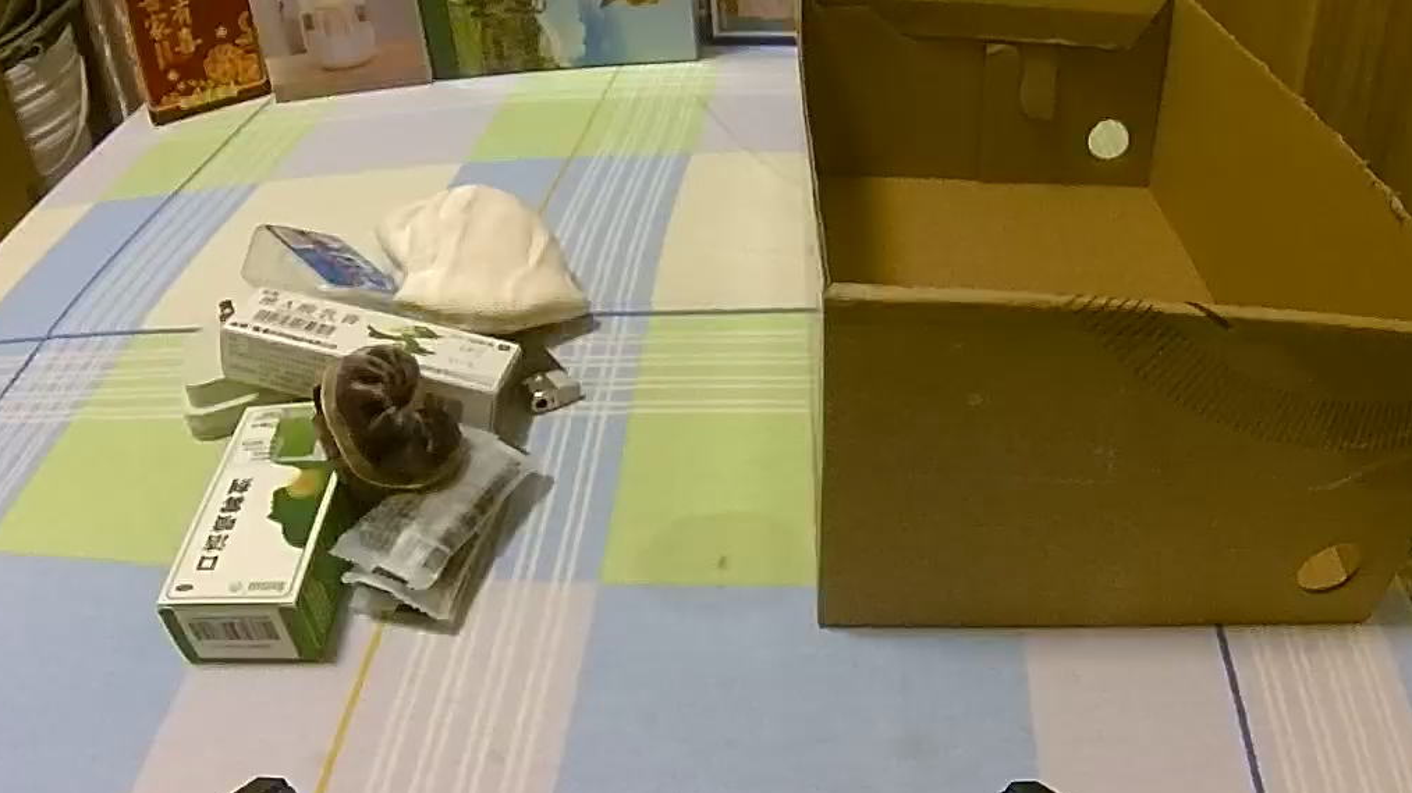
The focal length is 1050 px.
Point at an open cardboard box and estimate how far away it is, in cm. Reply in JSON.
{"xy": [1138, 427], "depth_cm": 27.2}
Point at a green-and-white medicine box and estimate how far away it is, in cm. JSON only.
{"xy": [261, 553], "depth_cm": 35.4}
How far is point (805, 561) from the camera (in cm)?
37.4
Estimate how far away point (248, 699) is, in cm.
34.7
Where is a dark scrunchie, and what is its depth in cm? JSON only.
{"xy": [386, 420], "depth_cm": 36.6}
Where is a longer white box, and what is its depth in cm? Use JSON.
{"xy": [294, 331], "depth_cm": 42.0}
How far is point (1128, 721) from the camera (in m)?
0.309
